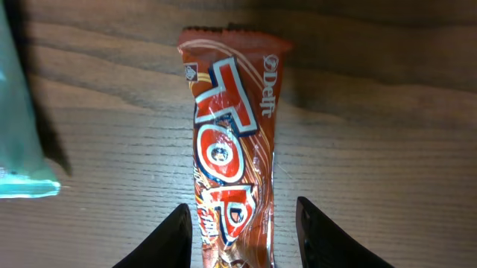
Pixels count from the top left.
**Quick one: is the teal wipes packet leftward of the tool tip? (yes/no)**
Yes.

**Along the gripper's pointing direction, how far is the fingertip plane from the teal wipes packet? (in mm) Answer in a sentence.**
Looking down the gripper's axis, the fingertips are behind the teal wipes packet by 32 millimeters.

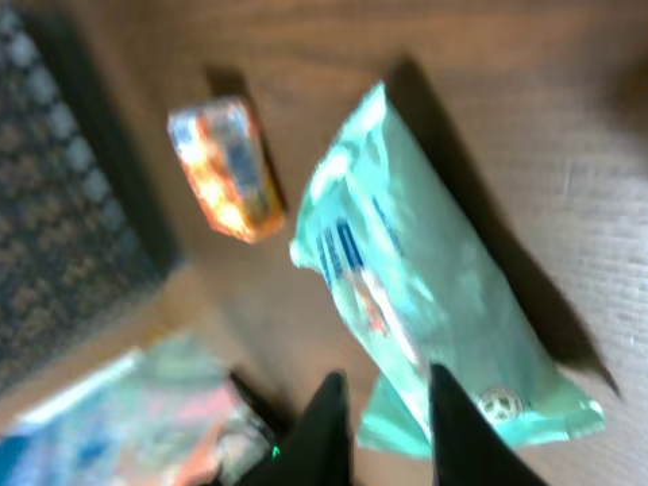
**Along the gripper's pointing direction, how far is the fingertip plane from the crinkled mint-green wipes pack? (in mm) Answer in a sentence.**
Looking down the gripper's axis, the fingertips are behind the crinkled mint-green wipes pack by 51 millimeters.

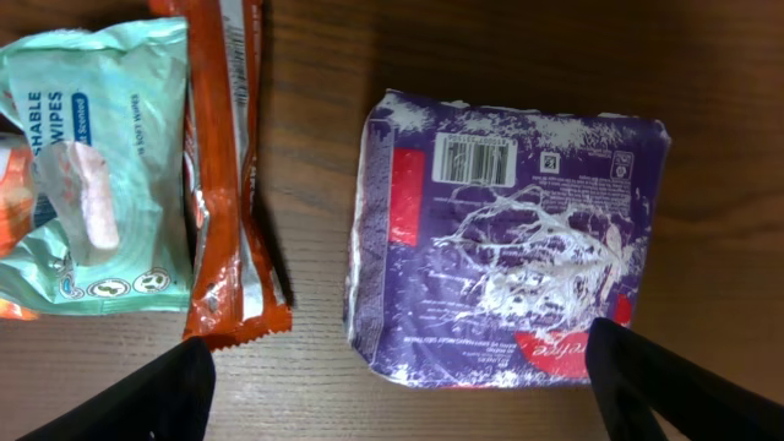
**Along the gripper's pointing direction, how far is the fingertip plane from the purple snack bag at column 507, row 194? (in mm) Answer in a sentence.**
Looking down the gripper's axis, the fingertips are behind the purple snack bag by 73 millimeters.

